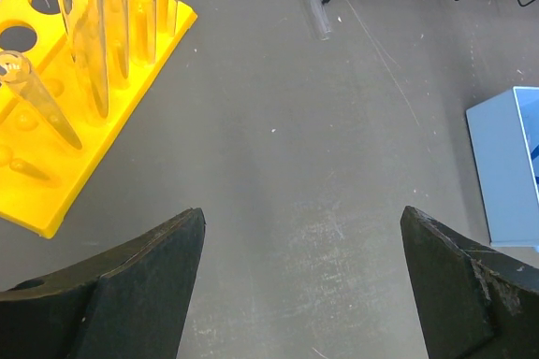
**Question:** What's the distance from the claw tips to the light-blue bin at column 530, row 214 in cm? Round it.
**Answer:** 33 cm

